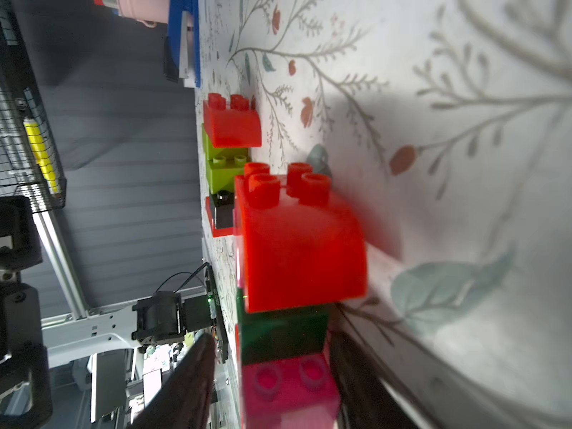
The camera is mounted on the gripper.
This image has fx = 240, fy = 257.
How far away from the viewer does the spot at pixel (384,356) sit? About 7.7 centimetres
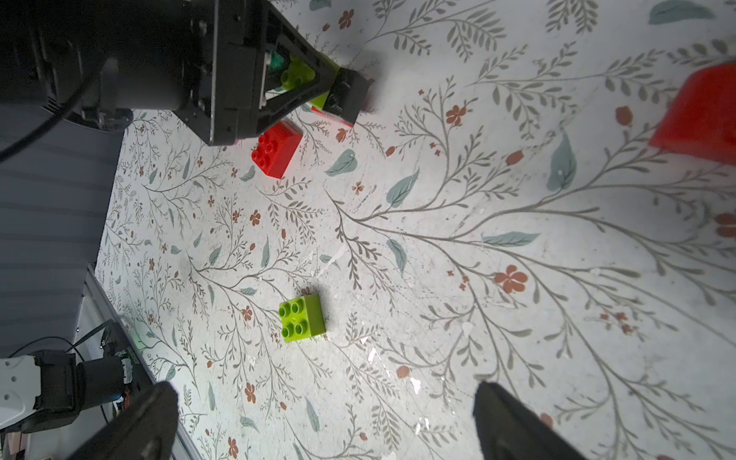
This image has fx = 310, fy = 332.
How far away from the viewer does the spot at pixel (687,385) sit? About 16.0 centimetres
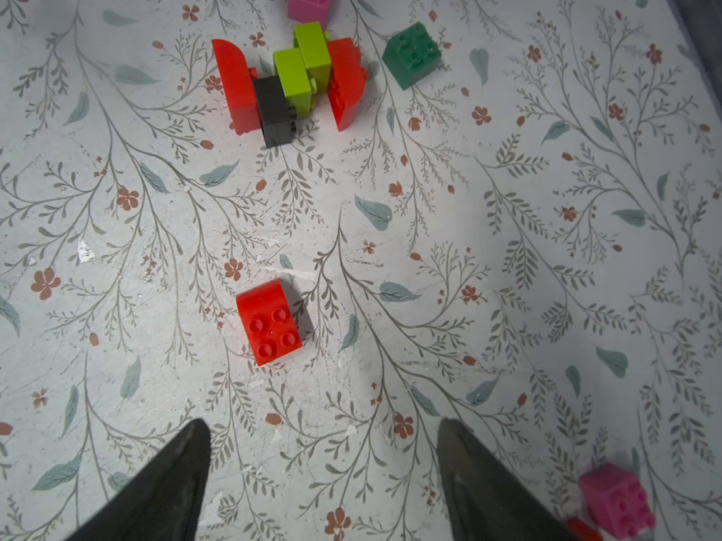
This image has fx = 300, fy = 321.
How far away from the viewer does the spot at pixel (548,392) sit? About 25.9 centimetres
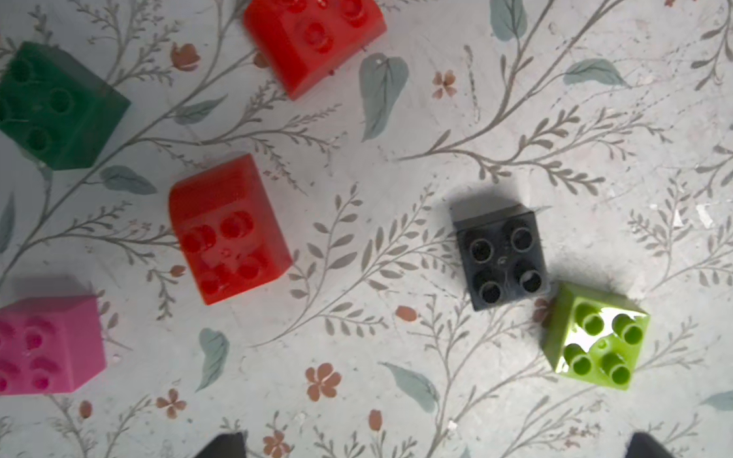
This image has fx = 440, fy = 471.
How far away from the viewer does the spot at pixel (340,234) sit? About 19.0 centimetres
